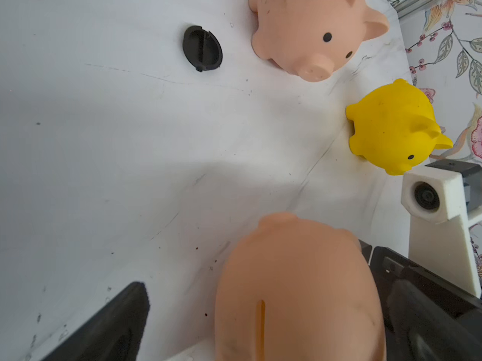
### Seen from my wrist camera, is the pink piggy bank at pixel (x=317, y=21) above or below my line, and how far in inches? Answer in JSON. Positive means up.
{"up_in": 3.3}

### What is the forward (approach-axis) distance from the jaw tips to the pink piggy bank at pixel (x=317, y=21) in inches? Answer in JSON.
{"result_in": 6.6}

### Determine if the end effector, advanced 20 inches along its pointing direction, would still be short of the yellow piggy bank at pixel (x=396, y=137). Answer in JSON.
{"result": false}

